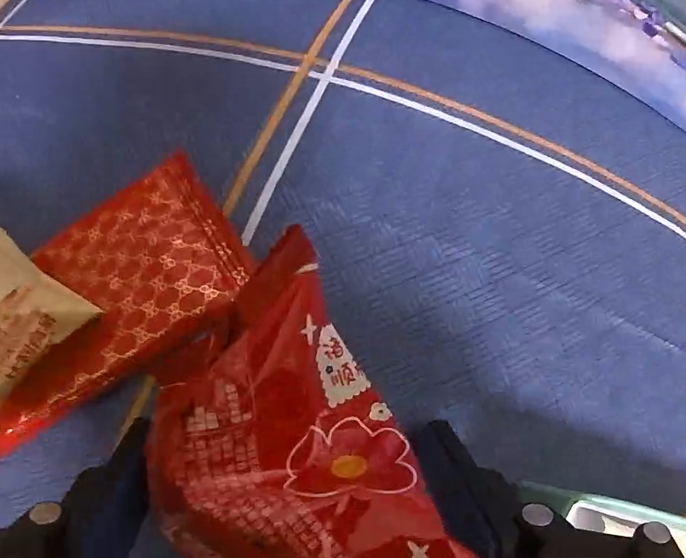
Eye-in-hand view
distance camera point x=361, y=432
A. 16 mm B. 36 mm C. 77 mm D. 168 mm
C.

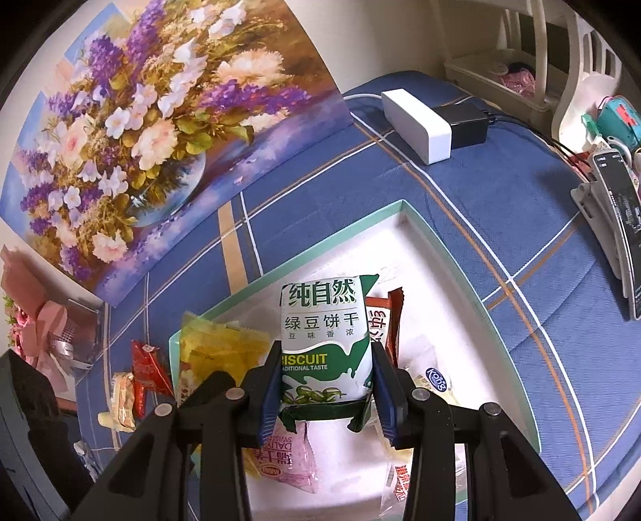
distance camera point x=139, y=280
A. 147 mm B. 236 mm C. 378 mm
C.

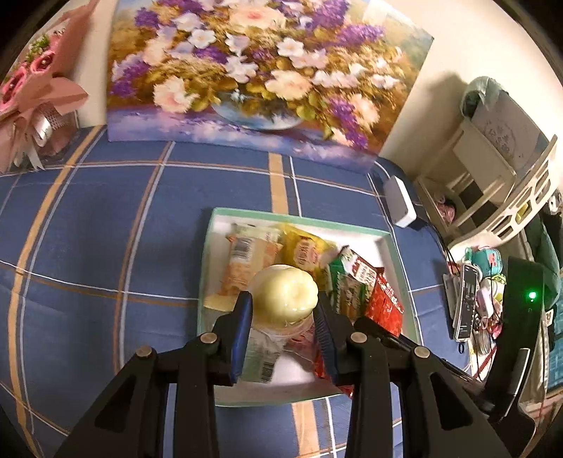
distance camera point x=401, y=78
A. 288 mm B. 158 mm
A.

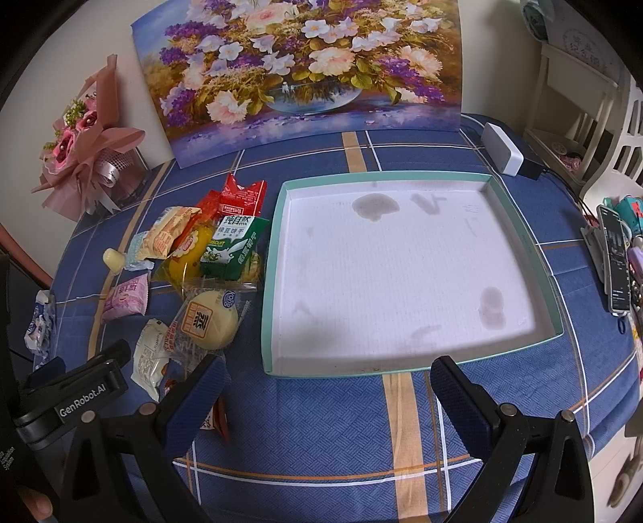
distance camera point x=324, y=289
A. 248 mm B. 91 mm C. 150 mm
A.

